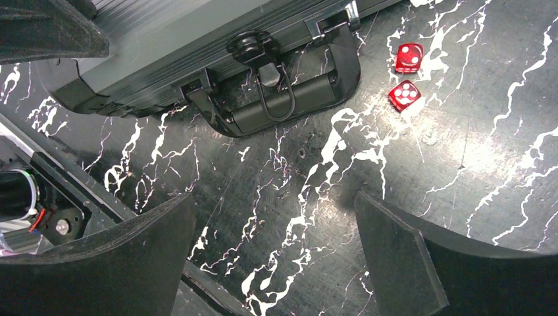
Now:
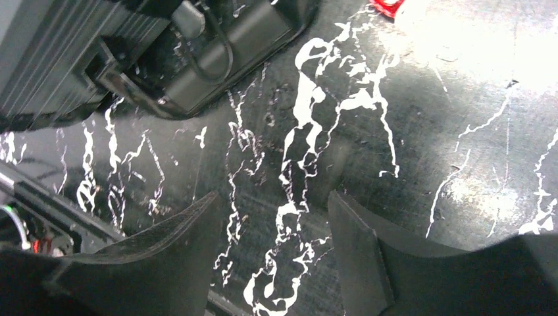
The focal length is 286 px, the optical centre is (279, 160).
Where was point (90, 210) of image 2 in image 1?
[114, 191]
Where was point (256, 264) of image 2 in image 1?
[260, 261]
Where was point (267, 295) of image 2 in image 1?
[262, 288]
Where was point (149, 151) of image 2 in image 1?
[193, 154]
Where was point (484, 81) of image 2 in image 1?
[446, 162]
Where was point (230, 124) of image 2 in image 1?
[270, 149]
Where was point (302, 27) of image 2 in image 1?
[342, 100]
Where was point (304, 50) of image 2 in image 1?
[339, 113]
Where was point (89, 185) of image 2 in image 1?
[121, 170]
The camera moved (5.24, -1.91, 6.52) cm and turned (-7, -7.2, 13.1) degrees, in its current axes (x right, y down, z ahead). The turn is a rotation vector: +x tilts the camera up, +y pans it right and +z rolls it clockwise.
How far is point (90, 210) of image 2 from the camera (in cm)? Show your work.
Match in image 1: (114, 191)
Lens distortion: small
With the camera's turn undone = (114, 191) rotated by (7, 7.2, -13.1) degrees = (167, 185)
Parallax in x = 167 − 90 = 77 px
Pixels from centre = 167 − 279 = -112 px
Depth = (focal length × move right − pixels from centre × move ahead) / parallax = (286 × 5.24 − (-112) × 6.52) / 77 = (1498.64 − (-730.24)) / 77 = 2228.88 / 77 = 28.9 cm
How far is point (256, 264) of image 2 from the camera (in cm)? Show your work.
Match in image 1: (260, 261)
Lens distortion: small
With the camera's turn undone = (260, 261) rotated by (7, 7.2, -13.1) degrees = (315, 221)
Parallax in x = 315 − 256 = 59 px
Pixels from centre = 315 − 279 = 36 px
Depth = (focal length × move right − pixels from centre × move ahead) / parallax = (286 × 5.24 − 36 × 6.52) / 59 = (1498.64 − 234.72) / 59 = 1263.92 / 59 = 21.4 cm
